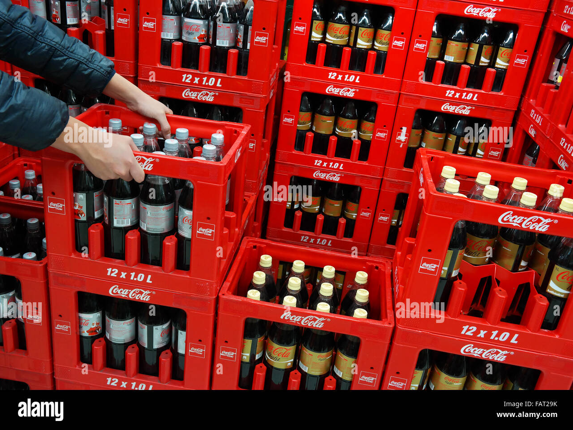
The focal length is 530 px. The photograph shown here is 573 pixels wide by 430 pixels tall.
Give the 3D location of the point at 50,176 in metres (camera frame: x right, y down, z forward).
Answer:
(-0.82, -0.13, 1.83)

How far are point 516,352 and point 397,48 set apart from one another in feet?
5.66

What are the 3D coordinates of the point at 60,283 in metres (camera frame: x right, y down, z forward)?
(-0.87, 0.26, 2.02)

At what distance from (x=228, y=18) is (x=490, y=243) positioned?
1685 mm

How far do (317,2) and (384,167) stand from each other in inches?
40.8

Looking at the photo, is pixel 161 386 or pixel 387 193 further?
pixel 387 193

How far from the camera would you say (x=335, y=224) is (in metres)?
3.45

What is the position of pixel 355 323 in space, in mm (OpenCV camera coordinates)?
(251, 393, 1904)

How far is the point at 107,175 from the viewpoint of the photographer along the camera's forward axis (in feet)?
5.53

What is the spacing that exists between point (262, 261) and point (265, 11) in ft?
3.85

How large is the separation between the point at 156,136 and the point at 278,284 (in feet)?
3.93

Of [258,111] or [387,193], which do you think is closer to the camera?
[258,111]

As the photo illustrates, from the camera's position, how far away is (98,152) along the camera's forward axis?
1644mm

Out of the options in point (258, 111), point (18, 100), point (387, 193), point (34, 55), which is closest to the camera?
point (18, 100)

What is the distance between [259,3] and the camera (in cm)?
244

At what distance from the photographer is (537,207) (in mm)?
2140

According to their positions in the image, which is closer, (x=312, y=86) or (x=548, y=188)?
(x=548, y=188)

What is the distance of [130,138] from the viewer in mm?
1738

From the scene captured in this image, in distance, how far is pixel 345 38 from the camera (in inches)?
118

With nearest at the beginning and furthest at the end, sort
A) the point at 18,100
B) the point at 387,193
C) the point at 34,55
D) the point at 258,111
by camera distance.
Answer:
the point at 18,100
the point at 34,55
the point at 258,111
the point at 387,193

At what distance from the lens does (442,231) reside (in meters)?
1.75

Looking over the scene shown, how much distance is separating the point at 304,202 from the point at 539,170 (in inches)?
63.1

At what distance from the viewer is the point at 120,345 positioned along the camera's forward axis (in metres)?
2.15
